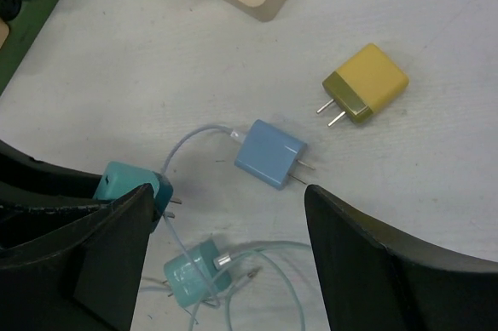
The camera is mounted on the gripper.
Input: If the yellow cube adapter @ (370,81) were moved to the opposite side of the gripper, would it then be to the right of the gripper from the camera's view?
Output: No.
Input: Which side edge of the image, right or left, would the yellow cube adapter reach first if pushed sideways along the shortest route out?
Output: Right.
